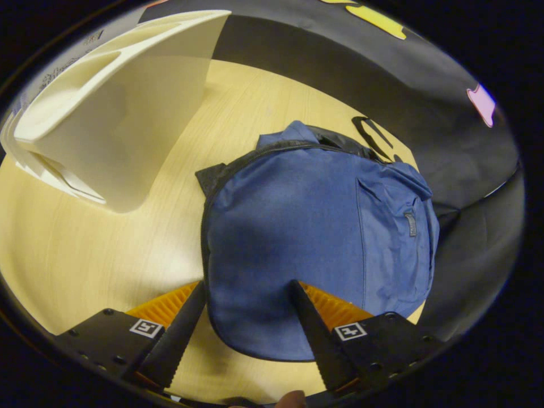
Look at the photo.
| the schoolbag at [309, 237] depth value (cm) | 18 |
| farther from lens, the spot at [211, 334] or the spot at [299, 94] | spot at [299, 94] |
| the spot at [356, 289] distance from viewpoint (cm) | 17 |
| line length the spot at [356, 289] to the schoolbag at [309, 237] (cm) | 10 |
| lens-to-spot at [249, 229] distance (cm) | 17 |
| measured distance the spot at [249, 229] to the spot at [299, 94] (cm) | 37 |
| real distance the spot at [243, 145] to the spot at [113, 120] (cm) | 19 |
